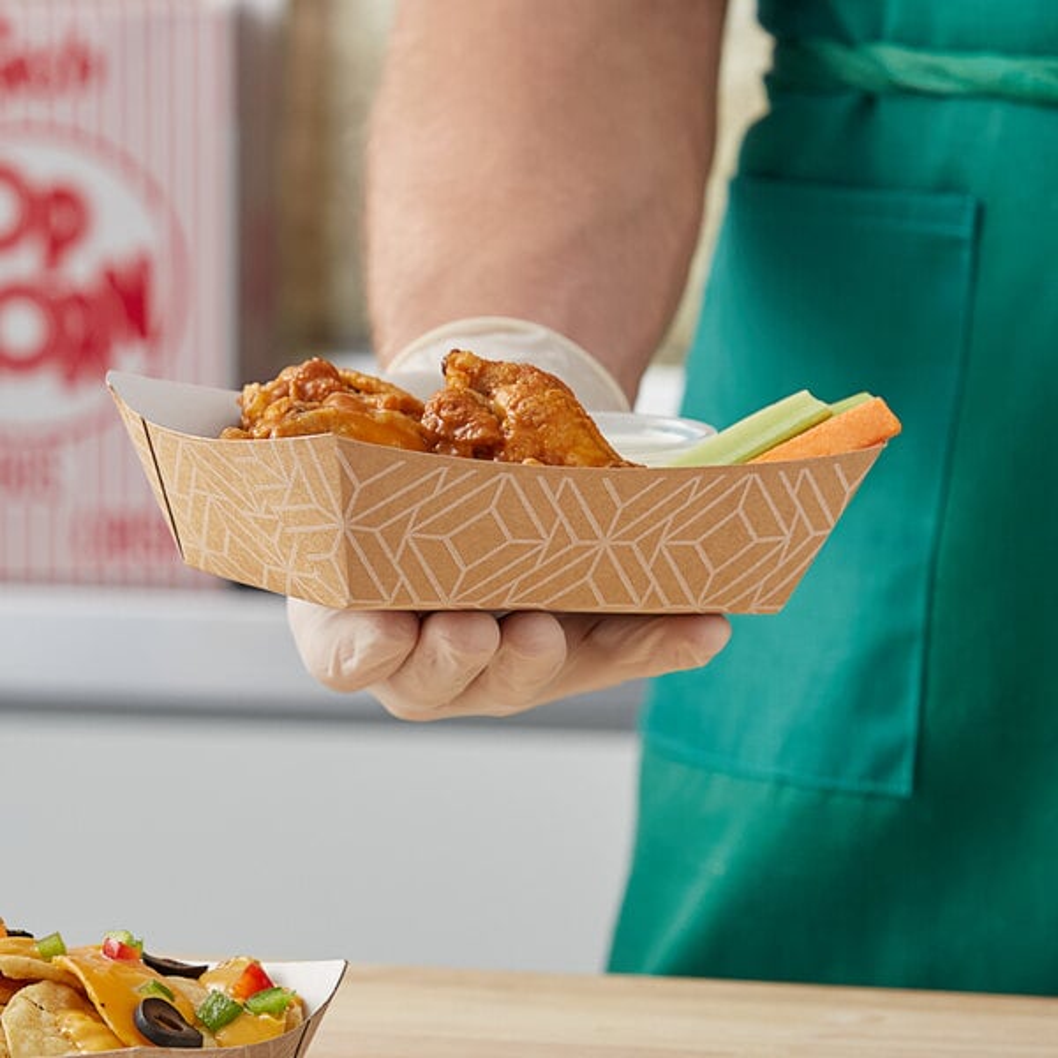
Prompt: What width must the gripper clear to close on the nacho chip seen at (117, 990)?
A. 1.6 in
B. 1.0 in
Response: A. 1.6 in

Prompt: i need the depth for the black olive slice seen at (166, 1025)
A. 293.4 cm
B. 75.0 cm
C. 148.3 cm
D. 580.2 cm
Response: B. 75.0 cm

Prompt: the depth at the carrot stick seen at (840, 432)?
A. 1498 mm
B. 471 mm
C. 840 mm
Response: C. 840 mm

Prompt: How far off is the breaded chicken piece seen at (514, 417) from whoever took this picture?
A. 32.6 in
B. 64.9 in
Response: A. 32.6 in

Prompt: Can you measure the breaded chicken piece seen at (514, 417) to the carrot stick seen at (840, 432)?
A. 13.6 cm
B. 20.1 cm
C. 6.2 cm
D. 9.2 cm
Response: D. 9.2 cm

